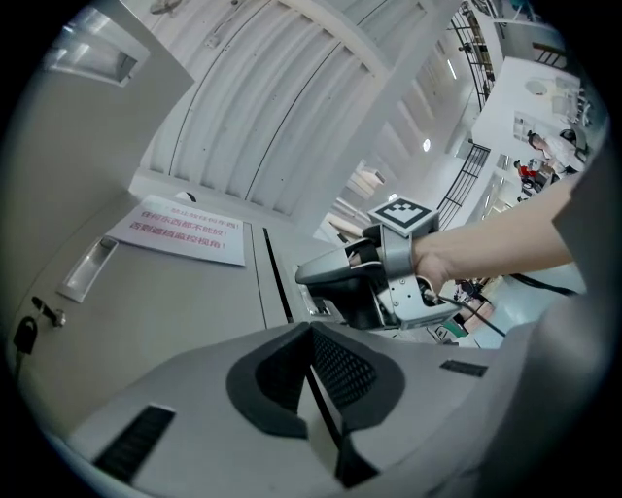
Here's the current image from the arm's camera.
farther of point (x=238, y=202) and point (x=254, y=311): Point (x=238, y=202).
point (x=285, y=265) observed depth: 10.8 inches.
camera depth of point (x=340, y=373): 2.7 inches.
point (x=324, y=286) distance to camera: 7.2 inches.
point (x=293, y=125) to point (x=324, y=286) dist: 54.6 inches.
